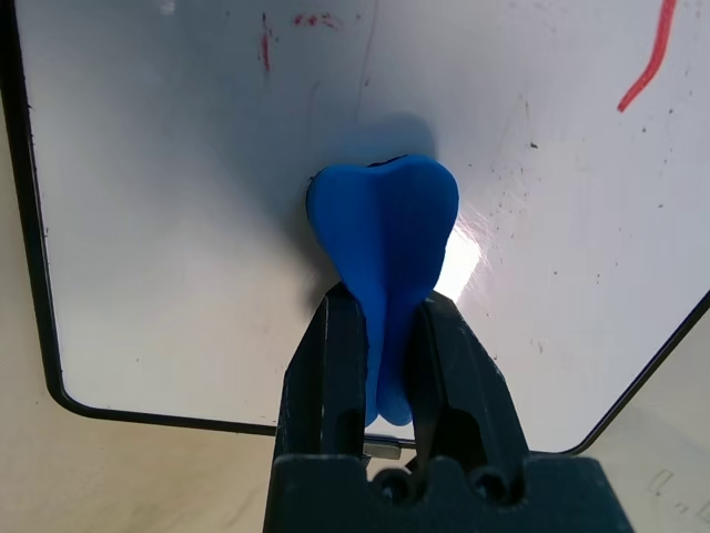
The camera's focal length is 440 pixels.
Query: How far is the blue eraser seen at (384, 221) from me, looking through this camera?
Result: 10.4 centimeters.
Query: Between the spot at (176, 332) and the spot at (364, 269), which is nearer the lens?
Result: The spot at (364, 269).
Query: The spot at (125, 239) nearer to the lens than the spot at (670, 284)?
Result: Yes.
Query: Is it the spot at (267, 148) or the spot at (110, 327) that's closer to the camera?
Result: The spot at (267, 148).
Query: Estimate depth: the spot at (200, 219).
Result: 12.0 centimeters.
